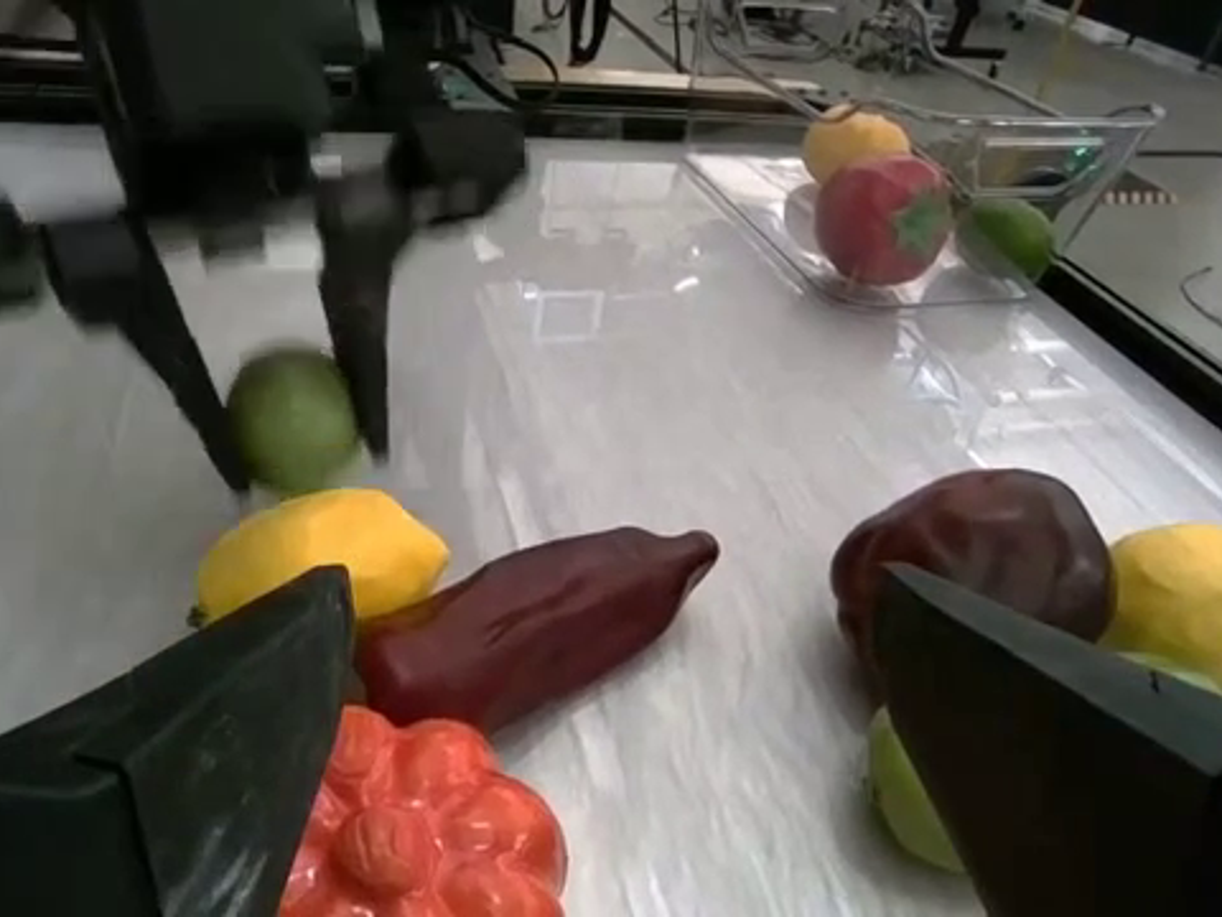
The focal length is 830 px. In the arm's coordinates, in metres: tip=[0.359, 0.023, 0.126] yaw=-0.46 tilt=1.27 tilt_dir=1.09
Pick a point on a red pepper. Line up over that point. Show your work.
Red pepper: pixel (561, 610)
Spot straight below the gripper: (551, 891)
Gap right in the picture ~ 0.006 m
Gap up in the picture ~ 0.085 m
Picture right, in the arm's axes = (cos(yaw), sin(yaw)) = (cos(-0.46), sin(-0.46)) = (0.896, -0.444)
Picture up, in the arm's axes = (-sin(yaw), cos(yaw)) = (0.444, 0.896)
Move = gap right * picture right + gap up * picture up = 0.006 * (0.896, -0.444) + 0.085 * (0.444, 0.896) = (0.043, 0.073) m
Goal = tip + move = (0.359, 0.023) + (0.043, 0.073) = (0.402, 0.096) m
Length of the move = sqrt(0.043**2 + 0.073**2) = 0.085 m
Lined up to begin with (within 0.02 m)? 0.085 >= 0.02, so no
